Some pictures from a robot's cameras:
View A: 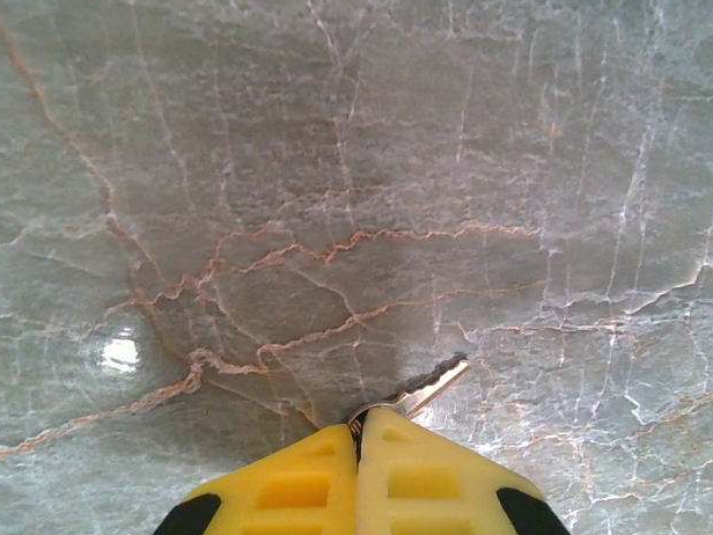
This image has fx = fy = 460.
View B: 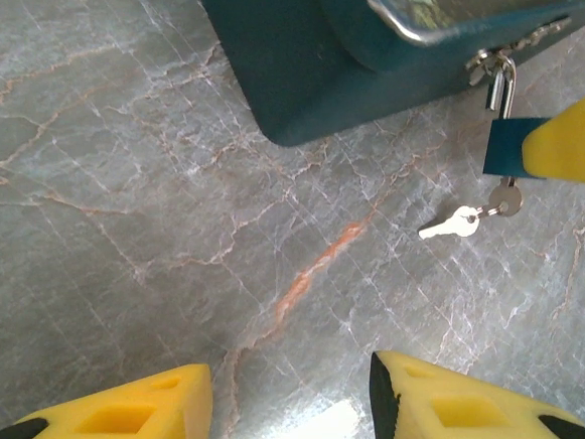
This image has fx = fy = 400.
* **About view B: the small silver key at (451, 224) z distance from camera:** 7.1 inches
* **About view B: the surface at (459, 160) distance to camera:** 8.0 inches
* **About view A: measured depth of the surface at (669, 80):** 3.3 inches
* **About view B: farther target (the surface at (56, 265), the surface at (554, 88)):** The surface at (554, 88)
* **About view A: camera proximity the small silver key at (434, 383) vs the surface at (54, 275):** The surface at (54, 275)
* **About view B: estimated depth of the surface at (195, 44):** 6.0 inches
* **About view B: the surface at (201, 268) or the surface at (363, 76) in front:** The surface at (363, 76)
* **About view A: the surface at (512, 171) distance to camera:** 3.3 inches
